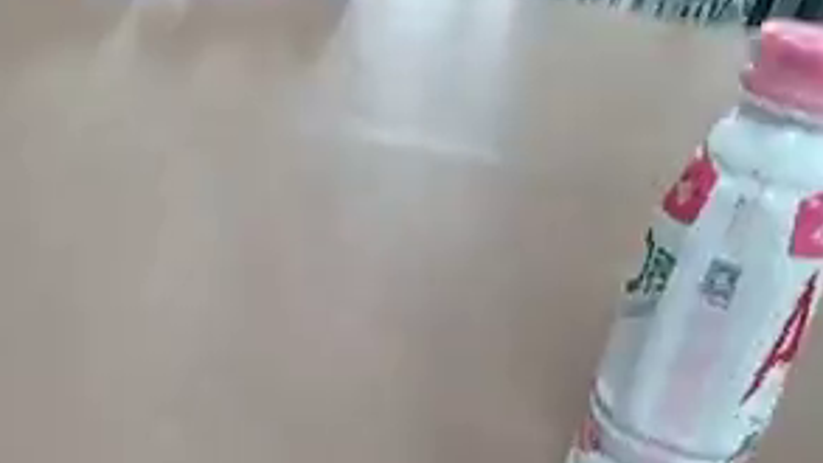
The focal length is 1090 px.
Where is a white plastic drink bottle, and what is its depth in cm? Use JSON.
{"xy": [723, 290], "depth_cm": 37.0}
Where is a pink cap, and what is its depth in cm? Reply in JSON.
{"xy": [818, 74], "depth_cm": 33.7}
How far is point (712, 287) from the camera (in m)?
0.371
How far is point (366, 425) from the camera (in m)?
0.486
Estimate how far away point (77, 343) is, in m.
0.503
